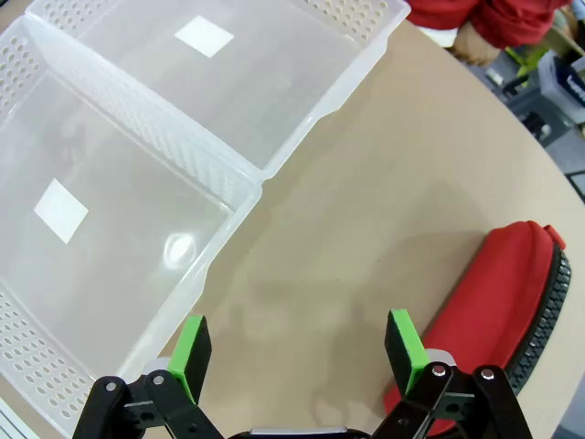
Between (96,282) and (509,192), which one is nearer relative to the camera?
(96,282)

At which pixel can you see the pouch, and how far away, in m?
(498,306), 0.216 m

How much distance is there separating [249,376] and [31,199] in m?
0.244

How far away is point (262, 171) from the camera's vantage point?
0.635 ft

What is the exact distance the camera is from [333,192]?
275mm

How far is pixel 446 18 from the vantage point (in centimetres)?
38.6

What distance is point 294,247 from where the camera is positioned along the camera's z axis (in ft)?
0.865

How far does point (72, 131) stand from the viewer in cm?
24.4

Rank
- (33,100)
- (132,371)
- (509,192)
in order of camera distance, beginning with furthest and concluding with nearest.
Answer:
(509,192), (33,100), (132,371)

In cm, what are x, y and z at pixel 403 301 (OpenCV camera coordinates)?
(9.5, 6.7, 27.2)

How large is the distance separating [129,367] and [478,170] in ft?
1.143

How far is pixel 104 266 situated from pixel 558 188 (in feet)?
1.660

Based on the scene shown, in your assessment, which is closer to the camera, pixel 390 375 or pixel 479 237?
pixel 390 375

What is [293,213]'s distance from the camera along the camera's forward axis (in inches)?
10.53

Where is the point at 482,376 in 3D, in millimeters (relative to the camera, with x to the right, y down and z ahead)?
(59, 48, 84)

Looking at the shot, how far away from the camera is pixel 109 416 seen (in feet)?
0.239

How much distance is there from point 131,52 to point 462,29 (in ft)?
1.562

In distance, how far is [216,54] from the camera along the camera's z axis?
275mm
